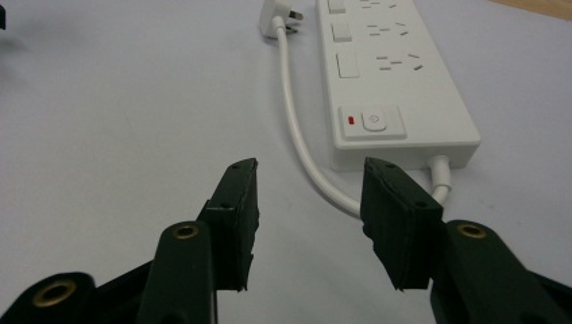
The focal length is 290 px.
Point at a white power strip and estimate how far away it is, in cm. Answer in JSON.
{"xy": [402, 122], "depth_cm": 18.0}
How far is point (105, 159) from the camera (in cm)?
21.1
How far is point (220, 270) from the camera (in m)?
0.075
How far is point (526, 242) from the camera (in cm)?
15.9
